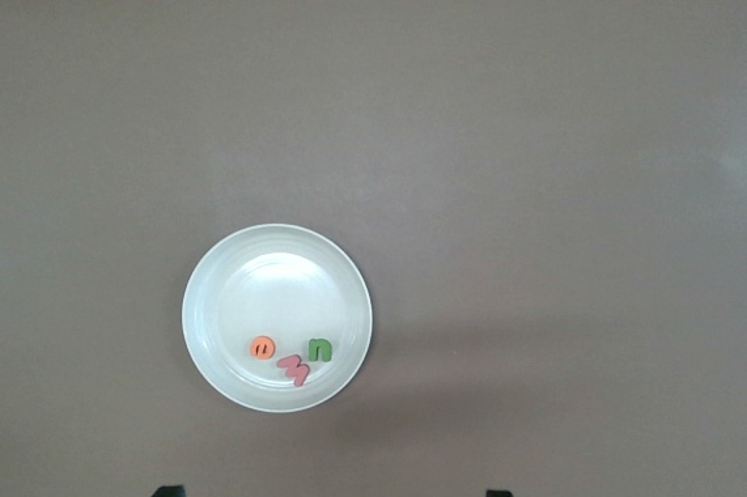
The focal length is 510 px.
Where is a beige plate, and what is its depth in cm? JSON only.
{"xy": [254, 280], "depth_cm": 54.0}
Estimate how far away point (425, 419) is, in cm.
56.1
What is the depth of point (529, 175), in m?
0.530
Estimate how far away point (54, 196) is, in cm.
53.3
